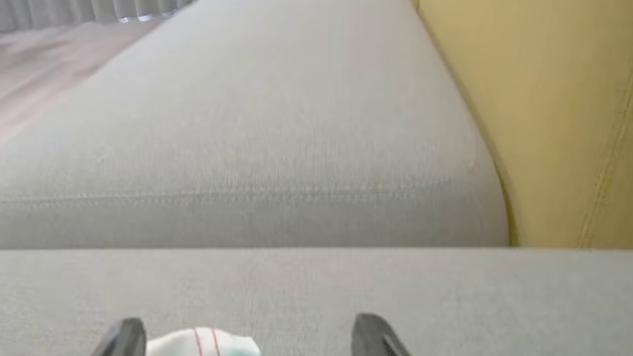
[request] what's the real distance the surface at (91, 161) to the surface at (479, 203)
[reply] That's roughly 365mm.
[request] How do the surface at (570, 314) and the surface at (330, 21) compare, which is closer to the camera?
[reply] It looks like the surface at (570, 314) is nearer.
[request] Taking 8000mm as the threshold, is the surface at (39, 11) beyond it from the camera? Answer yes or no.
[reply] No.
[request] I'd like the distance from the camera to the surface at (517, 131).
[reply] Close to 510mm.
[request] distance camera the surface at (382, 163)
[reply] Its depth is about 477mm.
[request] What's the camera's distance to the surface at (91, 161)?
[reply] I'd estimate 503mm.
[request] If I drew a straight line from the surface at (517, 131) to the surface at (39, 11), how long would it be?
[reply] Just about 3871mm.
